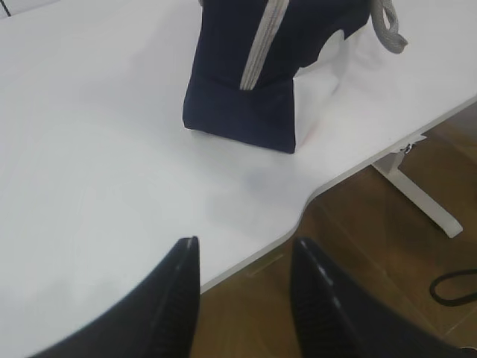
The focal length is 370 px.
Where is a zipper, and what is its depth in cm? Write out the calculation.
Position in the image: (249, 74)
Opposite edges: (253, 40), (270, 47)
Size in pixels = sqrt((270 - 253)^2 + (47 - 40)^2) = 18 px
Real size: about 1.5 cm
Distance = focal length * real size / size in pixels = 370 * 1.5 / 18 = 30.8 cm
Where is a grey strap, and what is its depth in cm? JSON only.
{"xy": [391, 40], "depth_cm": 35.8}
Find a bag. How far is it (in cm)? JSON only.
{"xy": [256, 42], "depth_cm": 31.0}
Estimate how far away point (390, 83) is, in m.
0.49
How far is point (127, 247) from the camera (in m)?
0.36
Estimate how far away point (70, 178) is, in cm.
41.3
